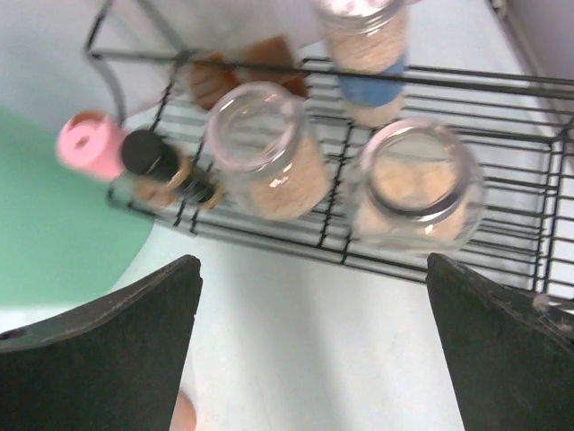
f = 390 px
### How far forward is the jar located at (262, 144), measured from the fingertips along where the gripper points, in inches? Leave out the unit.
5

### In this wrist-cam shot, is the jar located at (262, 144) right of the fingers?
No.

### Is the pink cup positioned less than 6 inches from the arm's fingertips?
No.

